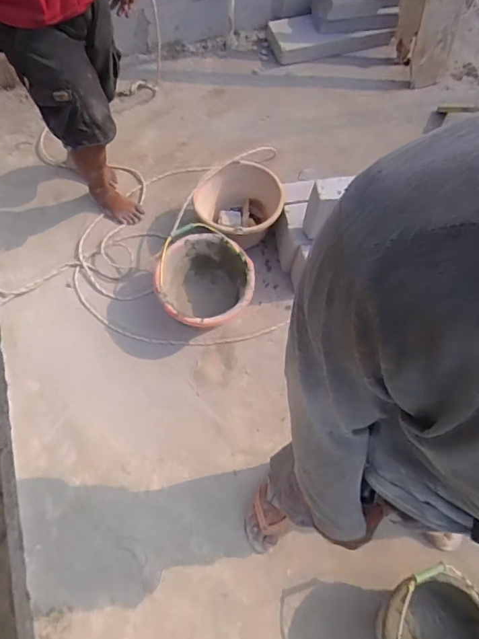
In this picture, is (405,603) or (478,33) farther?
(478,33)

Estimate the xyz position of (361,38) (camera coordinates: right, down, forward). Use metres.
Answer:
(0.565, -1.314, 2.142)

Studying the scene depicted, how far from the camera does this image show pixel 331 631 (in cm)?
128.8

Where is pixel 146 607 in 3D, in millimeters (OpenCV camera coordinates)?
(-244, 732, 1276)

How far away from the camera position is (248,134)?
196.9cm

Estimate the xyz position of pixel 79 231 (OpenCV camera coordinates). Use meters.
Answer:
(-0.601, -0.336, 1.716)

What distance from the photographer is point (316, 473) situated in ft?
1.669

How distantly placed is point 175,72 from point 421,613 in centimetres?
217.0

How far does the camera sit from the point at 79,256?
164.5 centimetres

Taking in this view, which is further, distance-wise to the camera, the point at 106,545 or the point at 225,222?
the point at 225,222

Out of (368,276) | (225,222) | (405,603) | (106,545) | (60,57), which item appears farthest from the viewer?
(225,222)

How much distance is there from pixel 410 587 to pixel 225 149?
1575mm

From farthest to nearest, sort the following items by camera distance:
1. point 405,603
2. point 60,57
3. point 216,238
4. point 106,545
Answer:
point 216,238 → point 106,545 → point 405,603 → point 60,57

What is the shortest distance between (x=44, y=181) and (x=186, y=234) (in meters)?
0.750

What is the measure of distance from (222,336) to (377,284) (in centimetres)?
137.4

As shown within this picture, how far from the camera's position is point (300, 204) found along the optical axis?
1536 mm

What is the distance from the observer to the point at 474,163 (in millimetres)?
172

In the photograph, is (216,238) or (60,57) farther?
(216,238)

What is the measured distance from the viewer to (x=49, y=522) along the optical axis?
1.310m

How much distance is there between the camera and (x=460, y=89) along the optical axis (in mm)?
2102

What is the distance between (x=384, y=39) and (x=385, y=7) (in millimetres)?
133

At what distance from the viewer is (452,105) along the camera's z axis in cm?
193.5

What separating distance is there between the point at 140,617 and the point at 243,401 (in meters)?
0.613
